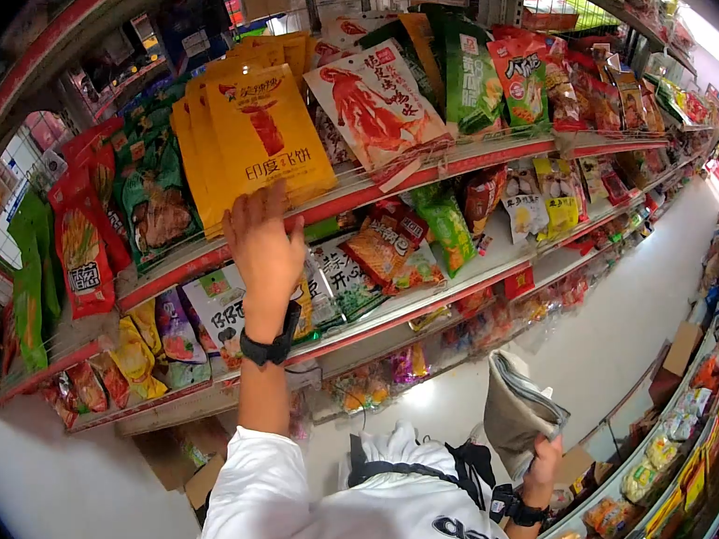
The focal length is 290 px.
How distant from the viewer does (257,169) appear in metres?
0.360

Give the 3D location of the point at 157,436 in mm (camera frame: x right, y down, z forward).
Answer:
(-1042, 835, 1011)

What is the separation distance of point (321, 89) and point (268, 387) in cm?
41.1

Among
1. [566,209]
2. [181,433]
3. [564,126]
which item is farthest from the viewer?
[181,433]

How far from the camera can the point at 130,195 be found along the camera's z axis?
333 mm

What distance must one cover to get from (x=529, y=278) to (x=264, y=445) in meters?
0.972

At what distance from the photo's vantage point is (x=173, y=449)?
1058mm

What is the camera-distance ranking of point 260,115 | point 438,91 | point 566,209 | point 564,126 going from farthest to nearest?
point 566,209 → point 564,126 → point 438,91 → point 260,115

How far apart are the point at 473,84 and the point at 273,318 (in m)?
0.446

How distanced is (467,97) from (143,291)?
589 mm

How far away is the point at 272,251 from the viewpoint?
302 mm

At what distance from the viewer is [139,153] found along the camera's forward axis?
0.361 metres

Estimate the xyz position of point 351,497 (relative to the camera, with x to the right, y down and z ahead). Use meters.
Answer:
(-0.011, 0.255, 0.249)

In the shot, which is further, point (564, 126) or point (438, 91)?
point (564, 126)

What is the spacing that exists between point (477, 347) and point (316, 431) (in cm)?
86.7

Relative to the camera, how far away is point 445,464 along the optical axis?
40.3cm

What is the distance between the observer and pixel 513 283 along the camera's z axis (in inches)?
35.10

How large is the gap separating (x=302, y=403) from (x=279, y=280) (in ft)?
3.558

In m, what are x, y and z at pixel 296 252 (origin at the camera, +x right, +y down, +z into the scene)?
(-0.072, -0.020, 0.322)

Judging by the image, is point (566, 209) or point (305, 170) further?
point (566, 209)

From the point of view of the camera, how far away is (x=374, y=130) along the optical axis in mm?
377

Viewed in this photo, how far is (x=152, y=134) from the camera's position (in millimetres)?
370

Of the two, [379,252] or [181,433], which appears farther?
[181,433]
